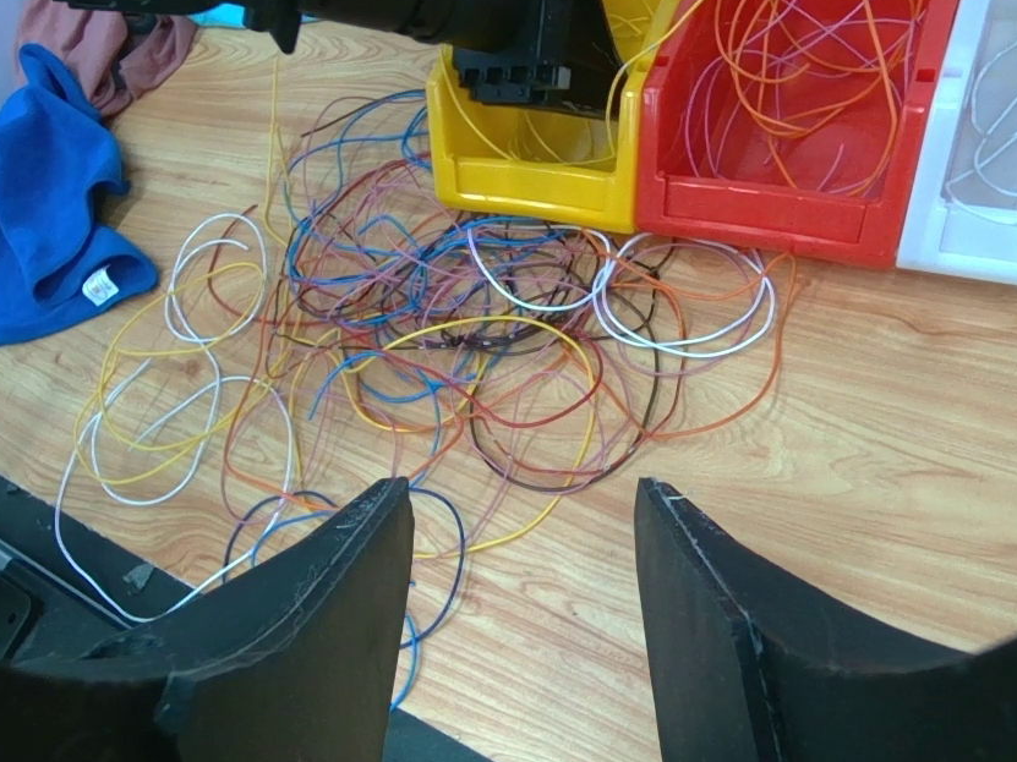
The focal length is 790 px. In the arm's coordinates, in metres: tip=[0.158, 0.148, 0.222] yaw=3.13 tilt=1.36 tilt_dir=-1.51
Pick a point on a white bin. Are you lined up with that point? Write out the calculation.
White bin: at (1013, 224)
Spot straight below the gripper: (695, 664)
Gap right in the image ≈ 0.149 m
Gap up in the image ≈ 0.152 m
Image right, in the arm's axes = (cos(yaw), sin(yaw)) = (cos(3.13), sin(3.13)) = (-1.000, 0.012)
Image up, in the arm's axes = (-sin(yaw), cos(yaw)) = (-0.012, -1.000)
Move = gap right × image right + gap up × image up = 0.149 × (-1.000, 0.012) + 0.152 × (-0.012, -1.000) = (-0.151, -0.150) m
New position = tip + move = (0.158, 0.148) + (-0.151, -0.150) = (0.007, -0.002) m
Length of the move = √((-0.151)² + (-0.150)²) = 0.213 m
Lined up (within 0.02 m)? 0.213 ≥ 0.02, so no
